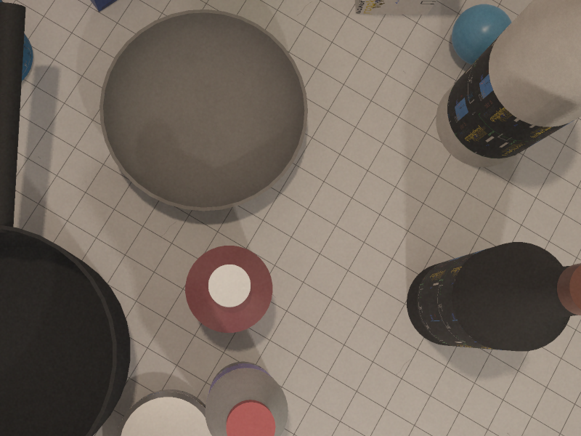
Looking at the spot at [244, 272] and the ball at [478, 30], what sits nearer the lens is the spot at [244, 272].
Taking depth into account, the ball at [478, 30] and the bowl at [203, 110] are 0.260 m apart.
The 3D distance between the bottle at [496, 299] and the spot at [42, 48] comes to 0.473 m.
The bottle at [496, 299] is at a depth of 0.528 m.
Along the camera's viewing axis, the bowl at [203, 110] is 0.743 m out.
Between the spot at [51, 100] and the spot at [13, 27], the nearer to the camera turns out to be the spot at [13, 27].
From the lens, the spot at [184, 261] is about 0.727 m away.
